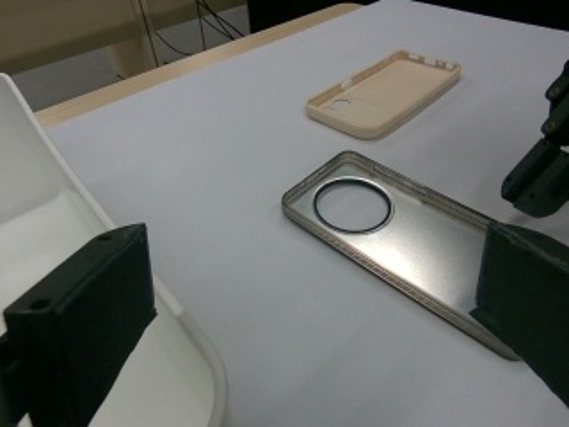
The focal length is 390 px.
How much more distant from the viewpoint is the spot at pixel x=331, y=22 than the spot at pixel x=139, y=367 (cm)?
My estimate is 36.4 cm.
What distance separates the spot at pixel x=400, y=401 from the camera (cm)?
Around 17.4 cm.
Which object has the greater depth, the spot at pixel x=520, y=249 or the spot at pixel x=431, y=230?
It's the spot at pixel x=431, y=230.
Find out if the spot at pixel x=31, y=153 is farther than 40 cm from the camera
no
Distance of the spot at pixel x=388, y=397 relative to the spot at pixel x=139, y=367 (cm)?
About 12.2 cm apart.
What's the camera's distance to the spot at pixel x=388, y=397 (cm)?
Its depth is about 17.5 cm.
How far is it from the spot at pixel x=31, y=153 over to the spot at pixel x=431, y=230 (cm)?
28.0 cm
